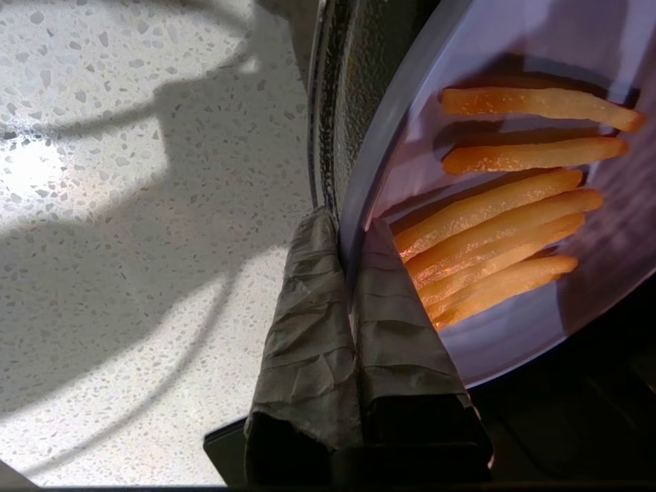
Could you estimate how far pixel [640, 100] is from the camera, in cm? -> 18.2 centimetres.
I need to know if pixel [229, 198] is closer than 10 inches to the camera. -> Yes.
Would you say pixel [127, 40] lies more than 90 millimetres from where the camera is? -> Yes.
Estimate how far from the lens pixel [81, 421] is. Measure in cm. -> 24.4 centimetres.
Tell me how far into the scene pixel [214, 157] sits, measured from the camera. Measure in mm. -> 185 millimetres.
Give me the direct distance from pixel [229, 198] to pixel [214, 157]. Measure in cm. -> 2.2 centimetres.
